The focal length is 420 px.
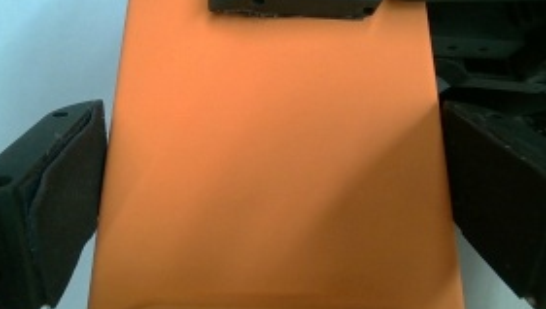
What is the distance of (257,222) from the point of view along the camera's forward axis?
3.23 inches

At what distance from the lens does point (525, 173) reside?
69 mm

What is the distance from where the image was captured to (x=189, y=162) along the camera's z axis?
0.273ft

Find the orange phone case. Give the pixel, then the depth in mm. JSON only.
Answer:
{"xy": [274, 144], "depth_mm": 85}

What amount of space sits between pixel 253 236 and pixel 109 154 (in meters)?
0.033

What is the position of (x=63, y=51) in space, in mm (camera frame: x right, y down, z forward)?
(-93, -46, 178)

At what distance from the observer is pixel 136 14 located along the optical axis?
3.43 inches

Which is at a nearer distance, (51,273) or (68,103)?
(51,273)

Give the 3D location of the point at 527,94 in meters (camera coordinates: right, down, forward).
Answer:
(0.083, -0.020, 0.142)

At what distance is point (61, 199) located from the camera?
70mm

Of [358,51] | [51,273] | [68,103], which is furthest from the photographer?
[68,103]

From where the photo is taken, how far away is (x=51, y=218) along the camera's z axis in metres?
0.067

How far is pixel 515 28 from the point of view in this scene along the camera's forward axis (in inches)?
4.81

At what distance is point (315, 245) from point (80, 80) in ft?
0.472

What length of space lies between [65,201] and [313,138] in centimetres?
4.8

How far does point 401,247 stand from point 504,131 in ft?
0.093

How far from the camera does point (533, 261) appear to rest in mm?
69

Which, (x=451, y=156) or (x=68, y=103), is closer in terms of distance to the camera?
(x=451, y=156)
